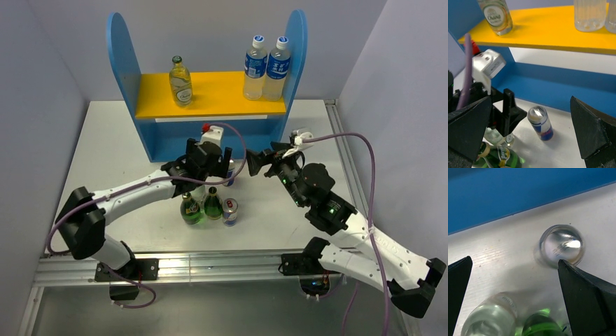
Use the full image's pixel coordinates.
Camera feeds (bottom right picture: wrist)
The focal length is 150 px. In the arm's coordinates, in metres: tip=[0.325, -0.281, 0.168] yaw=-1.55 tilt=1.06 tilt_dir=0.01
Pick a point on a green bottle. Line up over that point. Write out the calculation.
Green bottle: at (542, 327)
Spot straight below the gripper: (516, 267)
Error right in the image ≈ 0.039 m
Error up in the image ≈ -0.088 m
Image right, in the arm's axes = (cos(yaw), sin(yaw)) = (cos(-1.55), sin(-1.55)) = (0.021, -1.000)
Image up, in the arm's axes = (-sin(yaw), cos(yaw)) = (1.000, 0.021)
Move = error right × image right + error up × image up = 0.039 × (0.021, -1.000) + (-0.088) × (1.000, 0.021) = (-0.087, -0.041) m
Target = tip + move = (0.325, -0.281) + (-0.087, -0.041) = (0.238, -0.322) m
Distance to move = √((-0.087)² + (-0.041)²) = 0.096 m
Lined up before the move (within 0.02 m)? 0.096 ≥ 0.02, so no
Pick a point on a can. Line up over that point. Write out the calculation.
Can: at (561, 246)
Spot straight below the gripper: (516, 267)
Error right in the image ≈ 0.048 m
Error up in the image ≈ 0.017 m
Image right, in the arm's axes = (cos(yaw), sin(yaw)) = (cos(-1.55), sin(-1.55)) = (0.021, -1.000)
Image up, in the arm's axes = (-sin(yaw), cos(yaw)) = (1.000, 0.021)
Move = error right × image right + error up × image up = 0.048 × (0.021, -1.000) + 0.017 × (1.000, 0.021) = (0.018, -0.048) m
Target = tip + move = (0.325, -0.281) + (0.018, -0.048) = (0.343, -0.329) m
Distance to move = √(0.018² + (-0.048)²) = 0.051 m
Lined up before the move (within 0.02 m)? 0.051 ≥ 0.02, so no
